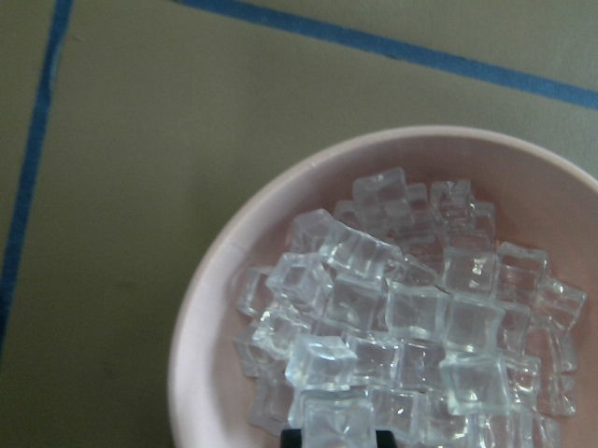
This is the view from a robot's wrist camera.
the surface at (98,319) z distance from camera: 26 cm
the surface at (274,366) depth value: 21 cm
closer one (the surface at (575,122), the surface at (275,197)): The surface at (275,197)
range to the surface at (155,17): 25 cm
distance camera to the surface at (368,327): 20 cm
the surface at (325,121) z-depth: 26 cm
